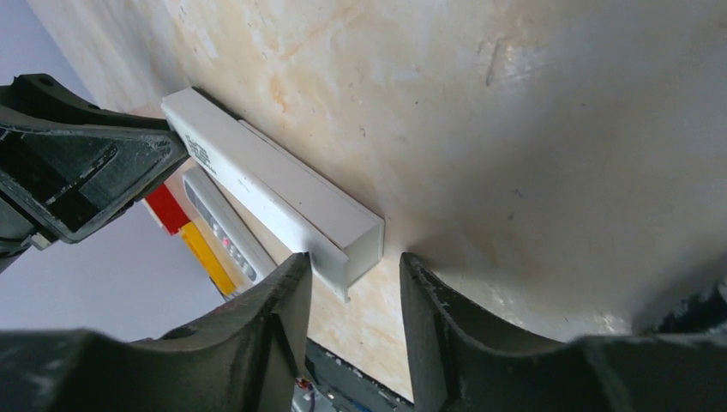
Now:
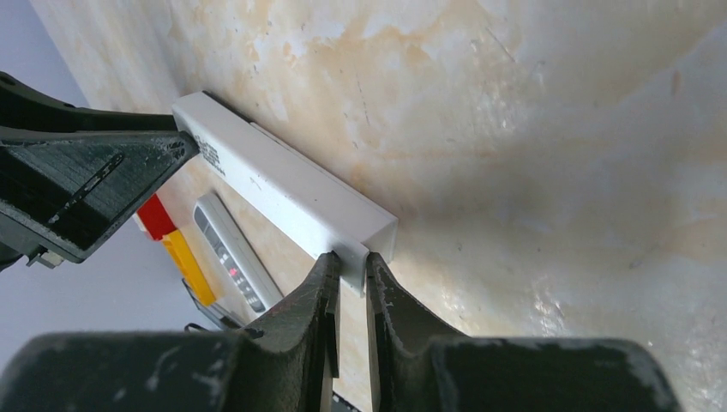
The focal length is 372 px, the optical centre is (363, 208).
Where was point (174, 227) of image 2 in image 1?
[188, 220]
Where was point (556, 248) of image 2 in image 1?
[434, 95]
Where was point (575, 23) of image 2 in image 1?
out of view
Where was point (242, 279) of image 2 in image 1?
[233, 248]
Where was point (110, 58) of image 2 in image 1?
[102, 58]
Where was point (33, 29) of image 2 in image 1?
[52, 55]
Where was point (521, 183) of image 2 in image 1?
[385, 28]
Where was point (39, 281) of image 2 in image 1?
[79, 285]
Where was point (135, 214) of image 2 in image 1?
[151, 211]
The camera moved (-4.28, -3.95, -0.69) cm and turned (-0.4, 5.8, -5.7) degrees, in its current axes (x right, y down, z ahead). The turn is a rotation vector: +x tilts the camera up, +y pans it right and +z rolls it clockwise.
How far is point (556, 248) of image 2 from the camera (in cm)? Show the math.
Same point in image 1: (434, 95)
Lens distortion: small
With the camera's turn undone = (434, 95) rotated by (0.4, -5.8, 5.7) degrees = (407, 100)
Parallax in x = 407 − 556 = -149 px
Pixels from centre = 407 − 363 = 44 px
Depth = (focal length × move right − pixels from centre × move ahead) ÷ parallax = (372 × (-4.28) − 44 × (-0.69)) ÷ (-149) = (-1592.16 − (-30.36)) ÷ (-149) = -1561.8 ÷ (-149) = 10.5 cm
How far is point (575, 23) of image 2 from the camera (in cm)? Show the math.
Same point in image 1: out of view, so can't triangulate
Depth by eye ≈ 7.6 cm
